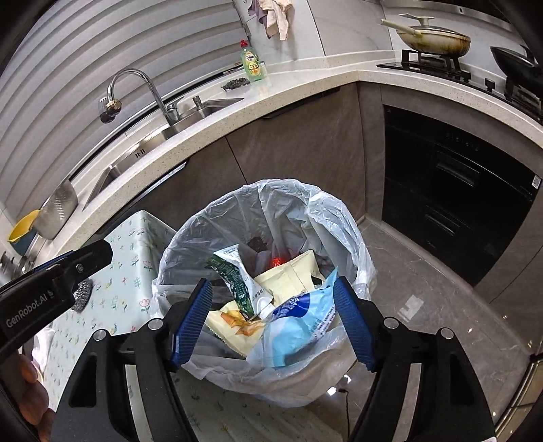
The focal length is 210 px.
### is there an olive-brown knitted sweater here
no

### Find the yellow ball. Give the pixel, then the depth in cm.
yellow ball not found

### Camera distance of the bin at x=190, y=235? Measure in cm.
about 28.3 centimeters

